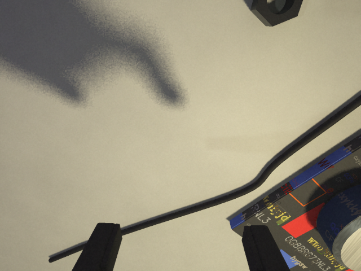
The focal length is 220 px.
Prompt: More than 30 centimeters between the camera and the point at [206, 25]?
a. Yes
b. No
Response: b. No

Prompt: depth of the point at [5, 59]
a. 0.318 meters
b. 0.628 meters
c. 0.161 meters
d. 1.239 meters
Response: c. 0.161 meters

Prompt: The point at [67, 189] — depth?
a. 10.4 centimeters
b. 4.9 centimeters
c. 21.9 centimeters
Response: c. 21.9 centimeters

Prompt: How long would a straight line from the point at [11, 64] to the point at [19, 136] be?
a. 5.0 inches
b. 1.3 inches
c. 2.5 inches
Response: c. 2.5 inches

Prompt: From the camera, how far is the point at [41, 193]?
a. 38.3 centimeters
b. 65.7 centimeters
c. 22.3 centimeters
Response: c. 22.3 centimeters

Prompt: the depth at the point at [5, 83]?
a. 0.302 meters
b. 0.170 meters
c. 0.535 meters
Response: b. 0.170 meters

